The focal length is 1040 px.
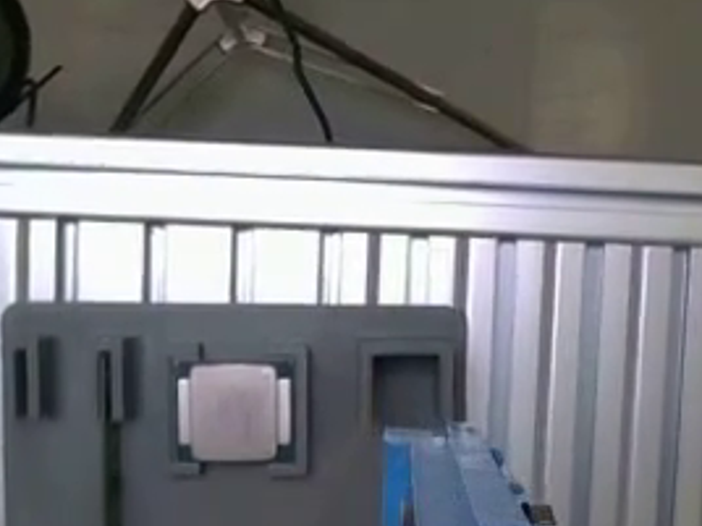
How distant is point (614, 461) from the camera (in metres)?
0.470

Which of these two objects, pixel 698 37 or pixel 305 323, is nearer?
pixel 305 323

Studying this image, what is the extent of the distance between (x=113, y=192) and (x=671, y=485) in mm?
288

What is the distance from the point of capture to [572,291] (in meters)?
0.475

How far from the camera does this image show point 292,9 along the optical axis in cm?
131.1

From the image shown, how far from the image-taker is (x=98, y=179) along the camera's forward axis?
18.59 inches

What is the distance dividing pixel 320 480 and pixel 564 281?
0.470ft

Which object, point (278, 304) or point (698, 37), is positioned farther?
point (698, 37)

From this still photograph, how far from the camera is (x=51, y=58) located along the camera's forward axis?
1.319 metres

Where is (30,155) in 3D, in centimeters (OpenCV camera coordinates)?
(-14.2, -4.7, 47.2)

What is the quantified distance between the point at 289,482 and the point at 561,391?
13.1 centimetres

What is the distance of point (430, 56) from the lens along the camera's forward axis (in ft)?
4.298

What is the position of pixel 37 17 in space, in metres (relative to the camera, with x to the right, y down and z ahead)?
(-0.384, -0.299, 1.322)

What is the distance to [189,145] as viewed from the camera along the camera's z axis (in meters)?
0.475

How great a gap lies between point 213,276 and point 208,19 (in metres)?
0.850

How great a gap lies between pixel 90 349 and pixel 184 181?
0.085m

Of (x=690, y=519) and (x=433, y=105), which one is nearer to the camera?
(x=690, y=519)

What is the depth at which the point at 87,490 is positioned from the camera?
0.460 meters

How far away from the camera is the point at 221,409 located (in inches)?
17.76

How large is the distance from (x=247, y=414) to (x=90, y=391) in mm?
71

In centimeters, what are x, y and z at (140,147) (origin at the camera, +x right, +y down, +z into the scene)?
(-9.4, -5.0, 47.4)
